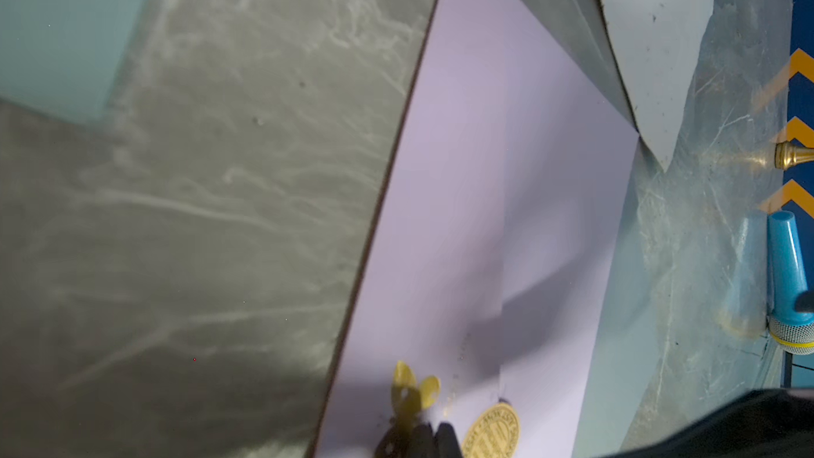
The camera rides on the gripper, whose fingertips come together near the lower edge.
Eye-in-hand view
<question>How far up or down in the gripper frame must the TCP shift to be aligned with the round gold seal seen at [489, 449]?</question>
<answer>The TCP, moving up or down in the gripper's frame to center on the round gold seal seen at [489, 449], needs to go 2.2 cm down.</answer>
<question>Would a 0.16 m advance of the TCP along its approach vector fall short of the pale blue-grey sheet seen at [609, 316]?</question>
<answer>No.</answer>
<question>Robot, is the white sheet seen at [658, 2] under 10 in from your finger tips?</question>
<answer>Yes.</answer>
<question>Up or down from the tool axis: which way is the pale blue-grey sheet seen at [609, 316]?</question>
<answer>In the end effector's frame, pointing straight at the pale blue-grey sheet seen at [609, 316] requires the gripper to move down.</answer>
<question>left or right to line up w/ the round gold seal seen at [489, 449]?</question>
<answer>Right, that's it.</answer>
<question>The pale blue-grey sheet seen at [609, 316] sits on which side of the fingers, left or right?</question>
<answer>That's right.</answer>
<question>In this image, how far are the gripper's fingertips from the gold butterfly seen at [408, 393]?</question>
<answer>The fingertips are 1.4 cm from the gold butterfly seen at [408, 393].</answer>
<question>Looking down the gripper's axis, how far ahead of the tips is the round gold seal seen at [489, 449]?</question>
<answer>Something like 1.4 cm.</answer>
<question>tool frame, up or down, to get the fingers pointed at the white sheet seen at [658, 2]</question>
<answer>To aim directly at the white sheet seen at [658, 2], the end effector must shift, in its own frame, up.</answer>
